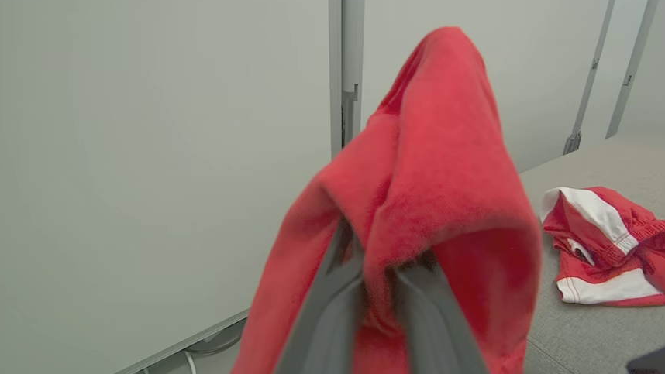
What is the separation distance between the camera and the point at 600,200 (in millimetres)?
422

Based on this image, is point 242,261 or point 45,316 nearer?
point 45,316

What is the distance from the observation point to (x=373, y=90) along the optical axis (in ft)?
2.543

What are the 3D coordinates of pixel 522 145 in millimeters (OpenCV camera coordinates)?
(629, -140, 1186)

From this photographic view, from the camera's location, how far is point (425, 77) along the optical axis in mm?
104

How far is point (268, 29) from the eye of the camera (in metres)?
0.619

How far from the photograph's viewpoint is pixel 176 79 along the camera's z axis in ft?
1.888

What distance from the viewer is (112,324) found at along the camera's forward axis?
0.660 metres

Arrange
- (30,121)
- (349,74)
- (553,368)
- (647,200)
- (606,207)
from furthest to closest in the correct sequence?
(349,74)
(647,200)
(30,121)
(606,207)
(553,368)

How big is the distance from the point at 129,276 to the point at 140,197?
138 millimetres

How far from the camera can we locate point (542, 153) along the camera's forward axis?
1.288m

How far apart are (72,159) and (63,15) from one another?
17.9 cm

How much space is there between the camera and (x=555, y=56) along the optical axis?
1.094m

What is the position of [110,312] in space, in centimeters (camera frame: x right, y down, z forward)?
(-35.2, 20.1, 65.1)

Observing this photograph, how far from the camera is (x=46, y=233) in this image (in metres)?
0.559

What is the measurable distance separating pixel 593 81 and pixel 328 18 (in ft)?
3.749

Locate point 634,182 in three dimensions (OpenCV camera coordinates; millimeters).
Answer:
(554, -9, 620)

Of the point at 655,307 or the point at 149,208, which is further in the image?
the point at 149,208

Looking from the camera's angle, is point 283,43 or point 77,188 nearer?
point 77,188

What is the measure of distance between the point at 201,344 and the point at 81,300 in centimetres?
28.6

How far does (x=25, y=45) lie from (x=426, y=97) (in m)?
0.550

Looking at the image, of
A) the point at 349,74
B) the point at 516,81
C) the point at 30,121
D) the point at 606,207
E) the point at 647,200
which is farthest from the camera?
the point at 516,81

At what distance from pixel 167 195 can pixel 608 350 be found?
624mm
